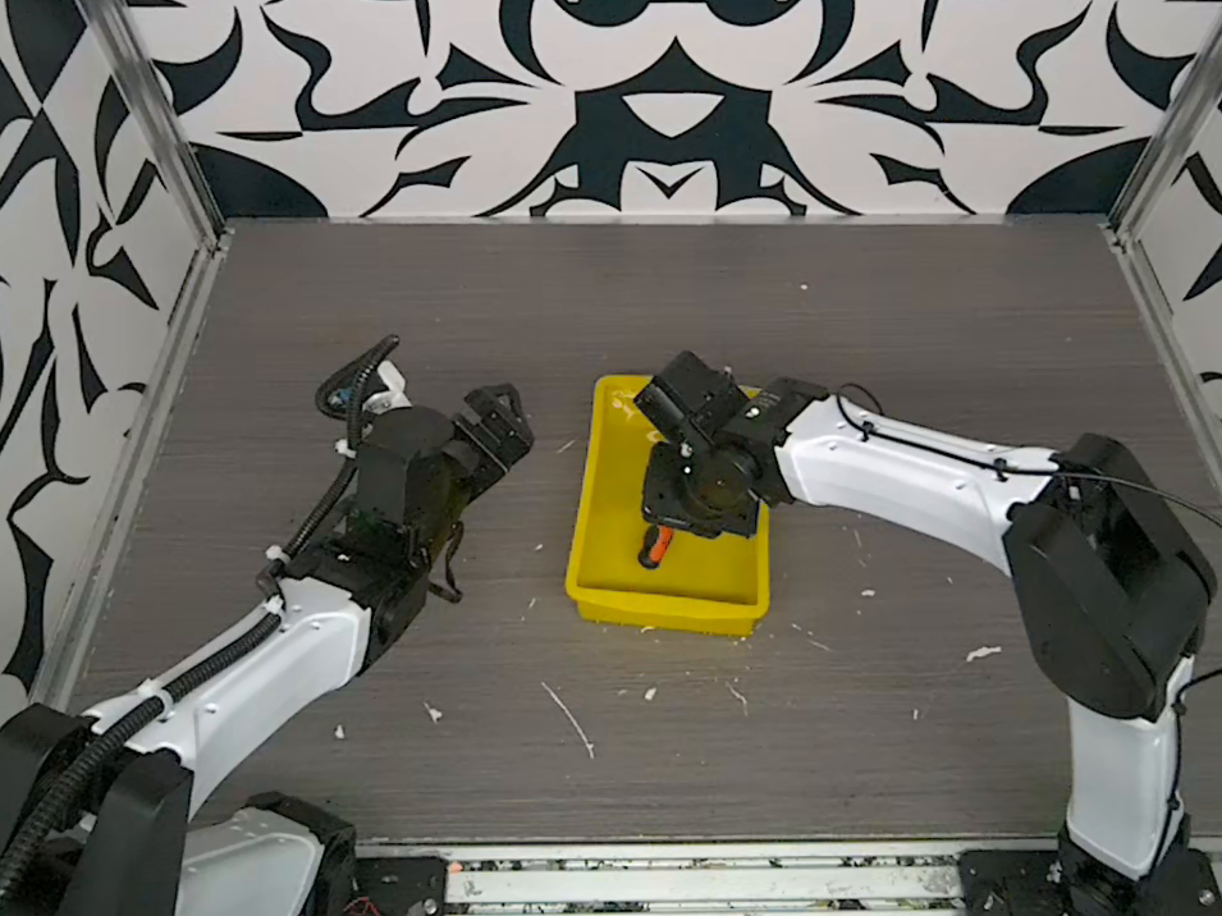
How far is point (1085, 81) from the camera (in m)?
1.132
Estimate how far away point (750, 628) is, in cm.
88.9
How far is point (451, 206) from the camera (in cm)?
126.8
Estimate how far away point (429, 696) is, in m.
0.868
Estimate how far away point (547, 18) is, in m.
1.064
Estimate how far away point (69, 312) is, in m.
0.997
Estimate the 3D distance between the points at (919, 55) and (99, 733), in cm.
100.2
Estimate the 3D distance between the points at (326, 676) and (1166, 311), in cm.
107.8
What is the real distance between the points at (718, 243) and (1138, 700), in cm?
84.1
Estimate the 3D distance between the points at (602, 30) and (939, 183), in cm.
48.7
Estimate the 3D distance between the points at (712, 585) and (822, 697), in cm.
13.7
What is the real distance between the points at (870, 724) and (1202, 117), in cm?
79.0
